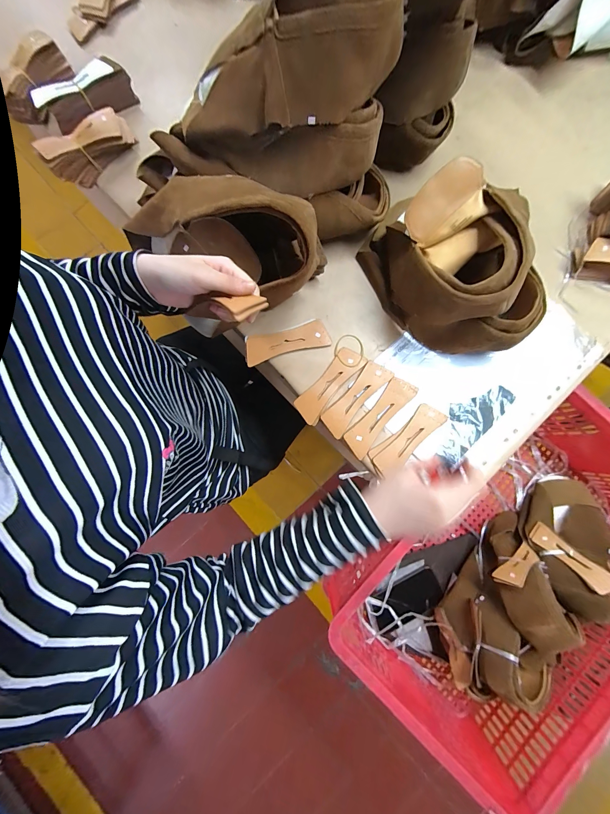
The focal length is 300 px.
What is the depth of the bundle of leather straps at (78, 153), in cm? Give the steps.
Opposite edges: (49, 168), (127, 124)
Physical size ~ 13.8 cm
Size in the image = sqrt((127 - 49)**2 + (168 - 124)**2) = 90 px
Distance = focal length * physical size / size in the image = 300 * 13.8 / 90 = 46.0 cm
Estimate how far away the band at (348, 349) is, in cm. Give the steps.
Opposite edges: (348, 334), (349, 367)
Physical size ~ 5.0 cm
Size in the image = sqrt((349 - 348)**2 + (367 - 334)**2) = 33 px
Distance = focal length * physical size / size in the image = 300 * 5.0 / 33 = 45.5 cm
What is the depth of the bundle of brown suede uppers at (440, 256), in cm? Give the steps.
Opposite edges: (405, 199), (519, 342)
Physical size ~ 24.8 cm
Size in the image = sqrt((519 - 405)**2 + (342 - 199)**2) = 183 px
Distance = focal length * physical size / size in the image = 300 * 24.8 / 183 = 40.7 cm
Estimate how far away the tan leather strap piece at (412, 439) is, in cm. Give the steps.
Opposite edges: (374, 470), (438, 410)
Physical size ~ 12.8 cm
Size in the image = sqrt((438 - 374)**2 + (470 - 410)**2) = 88 px
Distance = focal length * physical size / size in the image = 300 * 12.8 / 88 = 43.6 cm
